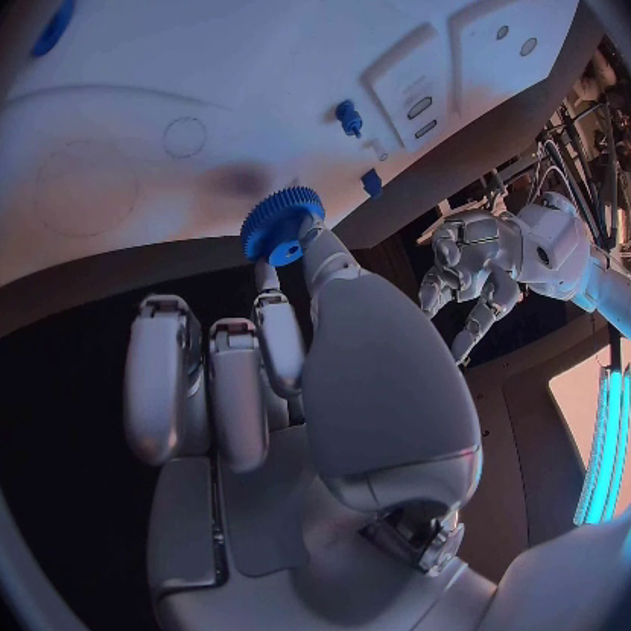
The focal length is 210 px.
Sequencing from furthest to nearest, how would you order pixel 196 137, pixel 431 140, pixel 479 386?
1. pixel 479 386
2. pixel 431 140
3. pixel 196 137

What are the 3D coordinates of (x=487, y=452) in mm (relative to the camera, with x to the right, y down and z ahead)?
(1528, 1010, 1308)

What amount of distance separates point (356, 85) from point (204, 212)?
0.131 m

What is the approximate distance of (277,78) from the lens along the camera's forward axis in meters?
0.074

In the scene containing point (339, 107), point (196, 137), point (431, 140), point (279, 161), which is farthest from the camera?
point (431, 140)

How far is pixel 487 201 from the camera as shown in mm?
1057

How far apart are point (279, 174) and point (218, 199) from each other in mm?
50

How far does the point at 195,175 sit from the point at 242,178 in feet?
0.118

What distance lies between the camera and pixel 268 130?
0.335ft

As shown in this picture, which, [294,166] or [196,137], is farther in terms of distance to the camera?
[294,166]

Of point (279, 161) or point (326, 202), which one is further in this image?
point (326, 202)

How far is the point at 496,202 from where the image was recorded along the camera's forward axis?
97.9cm

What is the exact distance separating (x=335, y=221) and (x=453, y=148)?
20.3cm

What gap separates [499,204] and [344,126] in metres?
1.588

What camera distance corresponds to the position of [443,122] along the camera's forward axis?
141 millimetres

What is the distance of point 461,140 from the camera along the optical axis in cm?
20.0

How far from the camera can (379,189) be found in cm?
20.2

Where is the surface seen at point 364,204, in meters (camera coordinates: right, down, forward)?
(0.076, -0.140, 0.299)

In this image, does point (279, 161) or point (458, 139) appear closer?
point (279, 161)

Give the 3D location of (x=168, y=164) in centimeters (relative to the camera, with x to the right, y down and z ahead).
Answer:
(-8.3, -6.6, 8.5)

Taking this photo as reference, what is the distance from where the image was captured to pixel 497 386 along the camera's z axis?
6.027 ft

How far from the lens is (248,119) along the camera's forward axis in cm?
8.9

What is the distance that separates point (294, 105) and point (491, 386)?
294.4cm
